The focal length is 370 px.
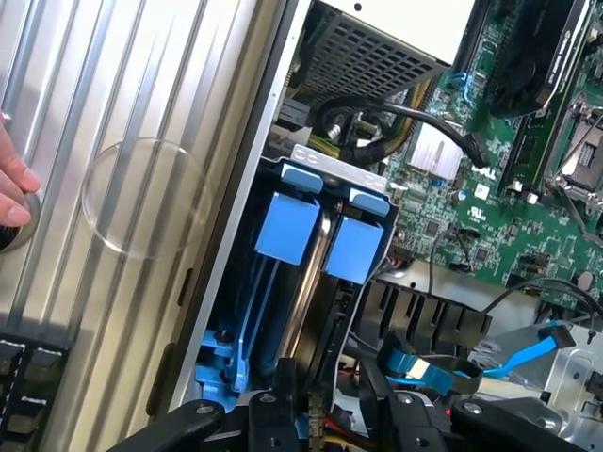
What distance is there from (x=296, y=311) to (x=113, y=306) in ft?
0.65

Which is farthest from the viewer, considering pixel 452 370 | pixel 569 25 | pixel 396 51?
pixel 569 25

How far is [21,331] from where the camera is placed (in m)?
0.28

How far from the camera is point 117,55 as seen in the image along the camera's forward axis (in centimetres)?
27.5

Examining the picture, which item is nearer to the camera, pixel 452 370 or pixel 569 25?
pixel 452 370

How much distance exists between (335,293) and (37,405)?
24.6cm

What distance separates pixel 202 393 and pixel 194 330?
0.181 feet

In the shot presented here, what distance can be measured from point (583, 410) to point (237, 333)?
11.11 inches

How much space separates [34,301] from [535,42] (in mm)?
427

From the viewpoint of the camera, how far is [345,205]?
0.533 feet

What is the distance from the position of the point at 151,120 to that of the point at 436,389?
0.874 feet

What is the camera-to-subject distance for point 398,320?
243mm

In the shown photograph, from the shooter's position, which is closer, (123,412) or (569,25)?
(569,25)

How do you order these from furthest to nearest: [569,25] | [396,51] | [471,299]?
[471,299], [569,25], [396,51]

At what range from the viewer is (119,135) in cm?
28.2

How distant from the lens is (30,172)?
248 mm

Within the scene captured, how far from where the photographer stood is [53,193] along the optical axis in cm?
27.7

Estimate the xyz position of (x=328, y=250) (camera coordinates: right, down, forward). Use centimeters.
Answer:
(1.2, 0.9, 16.3)

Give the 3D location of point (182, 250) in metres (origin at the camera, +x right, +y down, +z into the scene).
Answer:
(-0.097, 0.016, 0.304)

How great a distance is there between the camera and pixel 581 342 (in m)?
0.27

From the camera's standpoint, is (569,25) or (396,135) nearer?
(396,135)

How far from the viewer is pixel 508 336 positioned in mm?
314

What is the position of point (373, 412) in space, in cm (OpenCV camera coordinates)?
(2.2, 5.4, 10.9)
